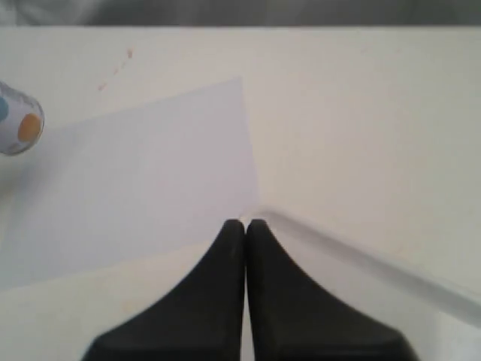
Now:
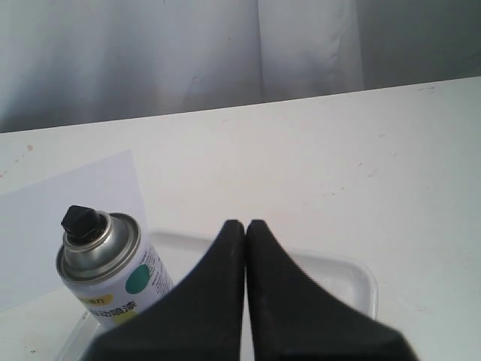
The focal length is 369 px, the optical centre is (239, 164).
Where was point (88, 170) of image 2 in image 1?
[193, 97]
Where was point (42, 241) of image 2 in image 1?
[145, 183]
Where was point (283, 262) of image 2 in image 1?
on the gripper
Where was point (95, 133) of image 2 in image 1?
[201, 44]
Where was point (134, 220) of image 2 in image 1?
hidden
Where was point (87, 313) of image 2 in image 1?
hidden
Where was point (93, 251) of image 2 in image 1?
hidden
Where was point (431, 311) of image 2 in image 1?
out of view
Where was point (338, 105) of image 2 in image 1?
out of view
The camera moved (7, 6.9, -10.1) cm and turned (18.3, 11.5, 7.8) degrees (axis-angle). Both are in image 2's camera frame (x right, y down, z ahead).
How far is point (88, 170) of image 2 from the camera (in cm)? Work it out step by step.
In image 1: (193, 97)
Lens distortion: small
Without the rotation = (193, 97) rotated by (-18.3, -11.5, -7.8) degrees = (114, 228)
Shift in y = 228 - 170 = 58 px
Pixels from centre = 228 - 164 = 64 px
Depth = (focal length * move down - pixels from centre * move ahead) / shift = (369 * 6.9 - 64 * (-10.1)) / 58 = (2546.1 - (-646.4)) / 58 = 3192.5 / 58 = 55.0 cm
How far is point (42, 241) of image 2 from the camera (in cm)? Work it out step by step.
In image 1: (145, 183)
Lens distortion: small
Without the rotation = (145, 183) rotated by (-18.3, -11.5, -7.8) degrees = (62, 335)
Shift in y = 335 - 241 = 94 px
Pixels from centre = 335 - 164 = 171 px
Depth = (focal length * move down - pixels from centre * move ahead) / shift = (369 * 6.9 - 171 * (-10.1)) / 94 = (2546.1 - (-1727.1)) / 94 = 4273.2 / 94 = 45.5 cm
